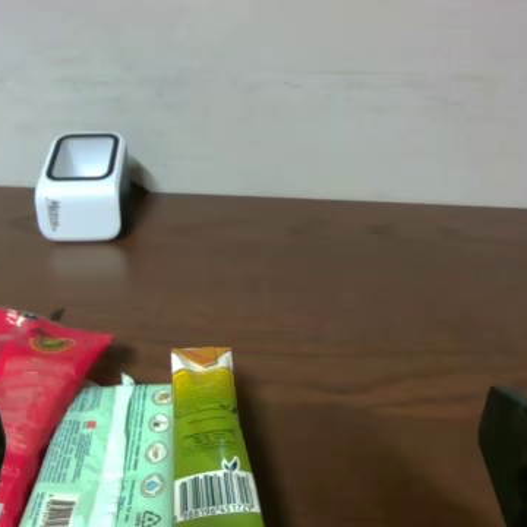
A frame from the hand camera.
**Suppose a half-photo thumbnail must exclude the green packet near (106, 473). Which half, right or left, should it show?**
right

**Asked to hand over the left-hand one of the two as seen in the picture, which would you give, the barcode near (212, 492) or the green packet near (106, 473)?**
the green packet

